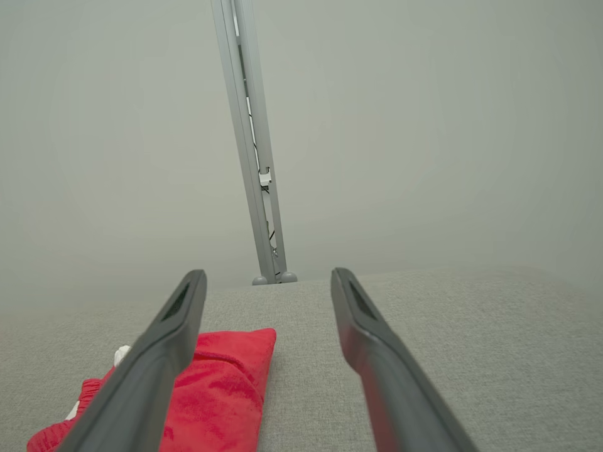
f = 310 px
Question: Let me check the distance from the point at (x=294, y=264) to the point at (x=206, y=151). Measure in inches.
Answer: About 13.2 inches.

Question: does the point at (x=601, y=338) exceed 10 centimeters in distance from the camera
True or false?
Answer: True.

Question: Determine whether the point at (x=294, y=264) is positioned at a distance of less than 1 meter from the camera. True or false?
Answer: True.

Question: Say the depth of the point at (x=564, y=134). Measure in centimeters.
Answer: About 68.1 centimeters.

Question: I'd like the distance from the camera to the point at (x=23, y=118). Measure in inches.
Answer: About 24.6 inches.

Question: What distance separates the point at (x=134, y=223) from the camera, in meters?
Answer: About 0.710 meters.

